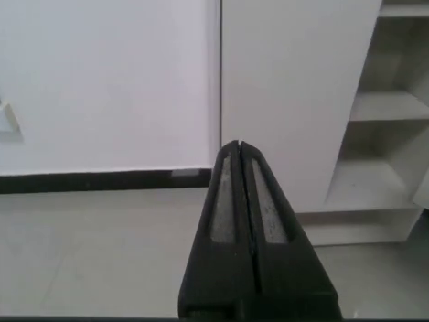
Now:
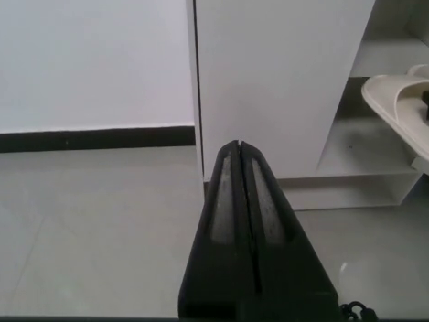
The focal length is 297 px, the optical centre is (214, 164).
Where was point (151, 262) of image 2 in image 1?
[169, 296]
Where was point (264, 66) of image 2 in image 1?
[277, 110]
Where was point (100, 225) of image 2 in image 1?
[119, 260]
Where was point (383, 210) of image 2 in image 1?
[390, 246]
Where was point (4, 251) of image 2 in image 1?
[25, 285]
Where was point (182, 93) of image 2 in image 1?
[198, 138]
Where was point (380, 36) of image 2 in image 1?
[372, 89]
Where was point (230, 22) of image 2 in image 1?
[249, 75]
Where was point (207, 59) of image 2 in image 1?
[229, 104]
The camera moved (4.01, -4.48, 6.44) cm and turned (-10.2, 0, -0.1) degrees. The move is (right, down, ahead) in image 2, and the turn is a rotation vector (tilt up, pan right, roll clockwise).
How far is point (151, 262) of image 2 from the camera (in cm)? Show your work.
Match in image 1: (169, 296)
Lens distortion: small
Corrected for the turn = (169, 296) rotated by (10.2, 0, 0.1) degrees = (171, 237)
Disparity in y = 237 - 262 = -25 px
Pixels from centre = 237 - 164 = 73 px
Depth = (focal length · move down - pixels from centre · move ahead) / disparity = (297 · (-4.48) - 73 · 6.44) / (-25) = (-1330.56 - 470.12) / (-25) = -1800.68 / (-25) = 72.0 cm
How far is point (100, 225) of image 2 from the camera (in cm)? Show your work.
Match in image 1: (119, 260)
Lens distortion: small
Corrected for the turn = (119, 260) rotated by (10.2, 0, 0.1) degrees = (123, 204)
Disparity in x = 123 - 100 = 23 px
Pixels from centre = 123 - 214 = -91 px
Depth = (focal length · move right - pixels from centre · move ahead) / disparity = (297 · 4.01 - (-91) · 6.44) / 23 = (1190.97 - (-586.04)) / 23 = 1777.01 / 23 = 77.3 cm
